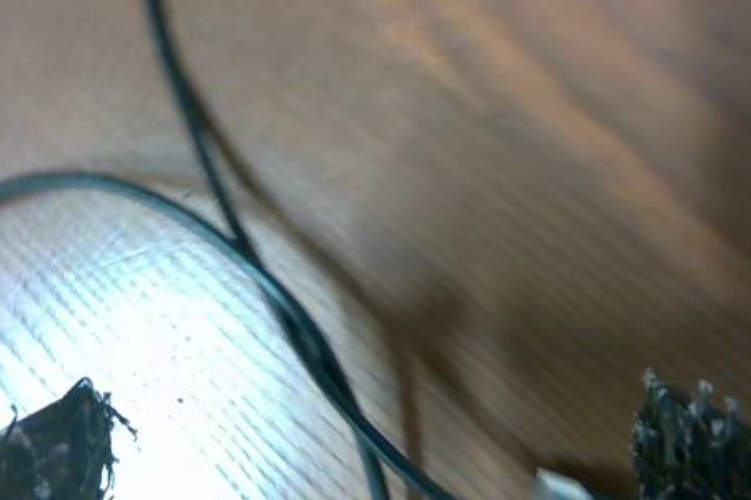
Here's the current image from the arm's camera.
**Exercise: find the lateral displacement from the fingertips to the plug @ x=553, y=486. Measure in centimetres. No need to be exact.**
6 centimetres to the right

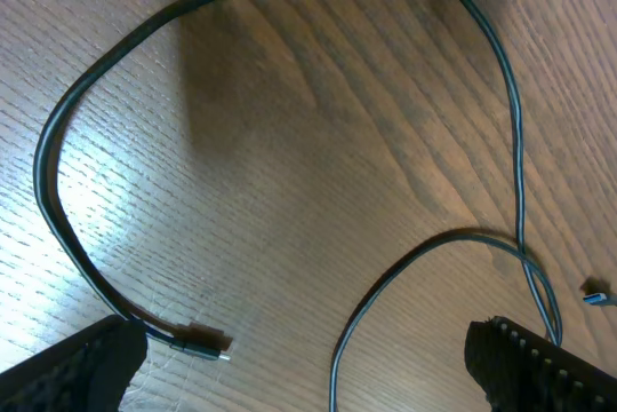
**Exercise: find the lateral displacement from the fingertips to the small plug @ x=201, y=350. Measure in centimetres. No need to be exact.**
6 centimetres to the left

